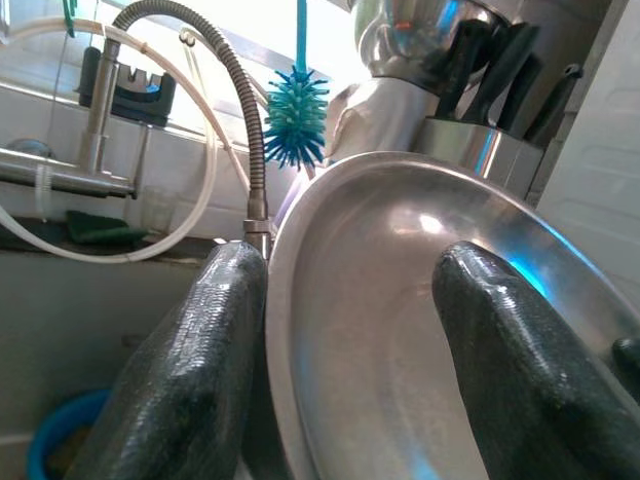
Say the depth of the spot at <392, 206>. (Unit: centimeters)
Approx. 17.9 centimeters
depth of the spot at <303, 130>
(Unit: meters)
Approx. 0.370 meters
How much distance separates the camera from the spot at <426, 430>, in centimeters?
Approx. 12.8 centimeters
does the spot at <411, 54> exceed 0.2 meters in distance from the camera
Yes
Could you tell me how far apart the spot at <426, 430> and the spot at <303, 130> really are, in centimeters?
Approx. 29.3 centimeters
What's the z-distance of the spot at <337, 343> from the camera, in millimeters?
Approx. 134 millimeters
